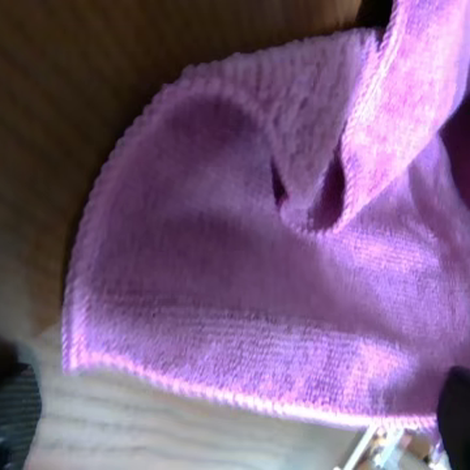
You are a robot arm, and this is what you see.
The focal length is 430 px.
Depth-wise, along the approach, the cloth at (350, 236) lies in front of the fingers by 6.7 centimeters.
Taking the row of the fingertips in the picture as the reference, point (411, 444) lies below it.
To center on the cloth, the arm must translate right.
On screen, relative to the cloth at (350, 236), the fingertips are lower.
